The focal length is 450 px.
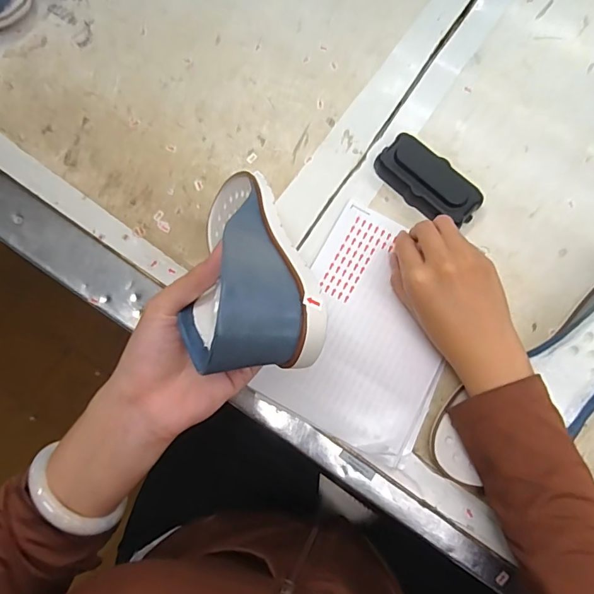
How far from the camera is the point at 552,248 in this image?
44.6 centimetres

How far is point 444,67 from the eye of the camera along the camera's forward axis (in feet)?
1.598

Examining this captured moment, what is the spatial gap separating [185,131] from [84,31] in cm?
17.4

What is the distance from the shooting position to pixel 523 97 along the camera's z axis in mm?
478

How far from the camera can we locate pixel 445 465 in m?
0.390

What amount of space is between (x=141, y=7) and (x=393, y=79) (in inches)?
11.64

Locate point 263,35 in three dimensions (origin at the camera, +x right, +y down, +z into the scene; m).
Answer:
(-0.037, -0.290, 0.496)

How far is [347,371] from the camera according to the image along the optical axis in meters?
0.413

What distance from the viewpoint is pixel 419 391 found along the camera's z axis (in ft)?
1.340

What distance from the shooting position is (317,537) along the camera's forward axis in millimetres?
418

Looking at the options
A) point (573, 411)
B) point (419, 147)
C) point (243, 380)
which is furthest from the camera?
point (419, 147)

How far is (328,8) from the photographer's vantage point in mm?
506

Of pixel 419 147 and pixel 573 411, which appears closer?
pixel 573 411

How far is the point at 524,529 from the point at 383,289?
0.221 m

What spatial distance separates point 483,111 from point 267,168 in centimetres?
23.8

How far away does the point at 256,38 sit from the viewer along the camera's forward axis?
49.6cm

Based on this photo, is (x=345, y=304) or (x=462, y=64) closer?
(x=345, y=304)

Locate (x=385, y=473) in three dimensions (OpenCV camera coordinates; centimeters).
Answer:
(7.9, 15.7, 39.8)

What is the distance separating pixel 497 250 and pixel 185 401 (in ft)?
1.097

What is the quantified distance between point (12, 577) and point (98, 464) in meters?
0.097

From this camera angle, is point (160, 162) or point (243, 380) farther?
point (160, 162)

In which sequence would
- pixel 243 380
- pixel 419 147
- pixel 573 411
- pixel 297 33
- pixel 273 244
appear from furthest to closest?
pixel 297 33, pixel 419 147, pixel 573 411, pixel 243 380, pixel 273 244

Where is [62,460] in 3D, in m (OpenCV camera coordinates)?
(-0.157, 0.109, 0.299)
